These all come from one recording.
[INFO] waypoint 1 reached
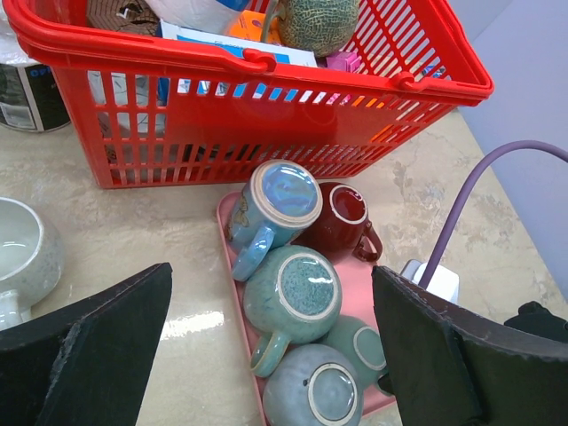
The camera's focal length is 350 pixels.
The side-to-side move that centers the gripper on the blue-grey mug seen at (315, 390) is 3 cm right.
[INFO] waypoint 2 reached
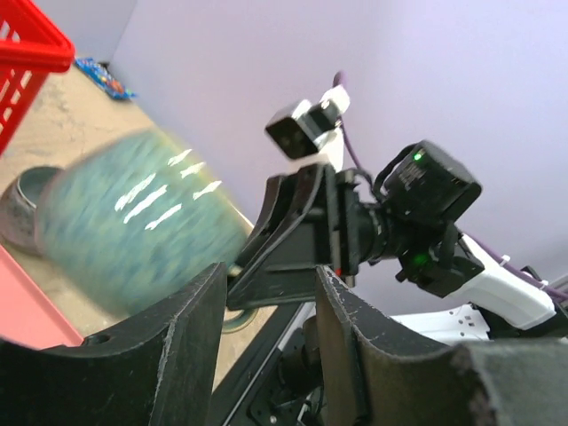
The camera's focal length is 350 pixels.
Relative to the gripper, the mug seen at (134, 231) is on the left.
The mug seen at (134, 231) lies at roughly 18 cm from the camera.
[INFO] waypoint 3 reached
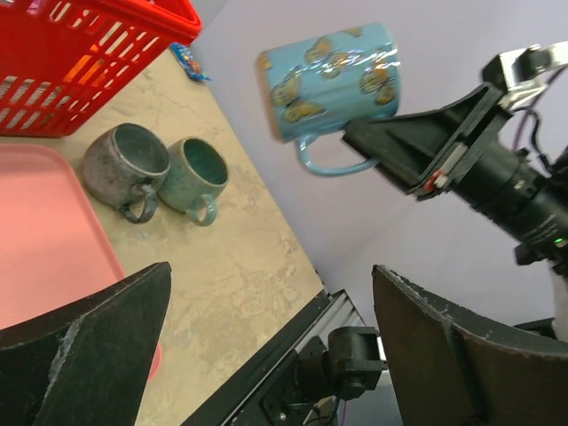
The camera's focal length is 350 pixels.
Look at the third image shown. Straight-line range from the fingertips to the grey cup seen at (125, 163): 32 cm.
